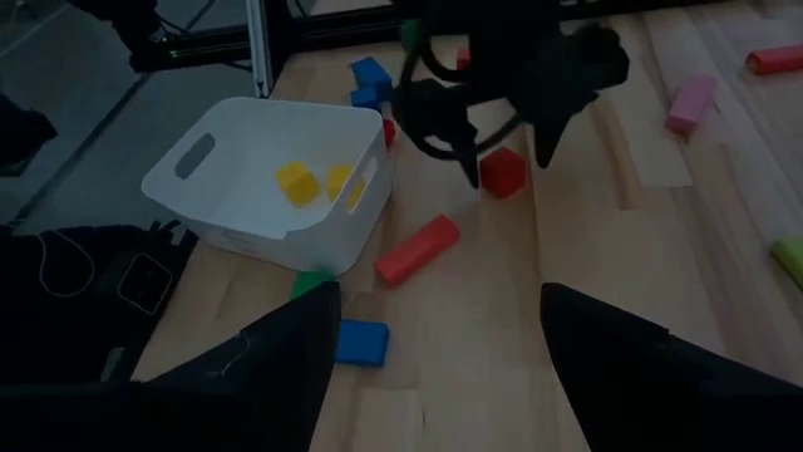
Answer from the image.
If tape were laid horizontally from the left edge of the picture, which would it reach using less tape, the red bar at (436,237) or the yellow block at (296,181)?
The yellow block

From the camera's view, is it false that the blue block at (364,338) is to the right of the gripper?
Yes

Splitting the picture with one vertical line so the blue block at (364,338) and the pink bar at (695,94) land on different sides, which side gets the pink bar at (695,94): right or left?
Right

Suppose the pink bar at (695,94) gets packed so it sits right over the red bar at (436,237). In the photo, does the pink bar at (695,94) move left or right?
Left

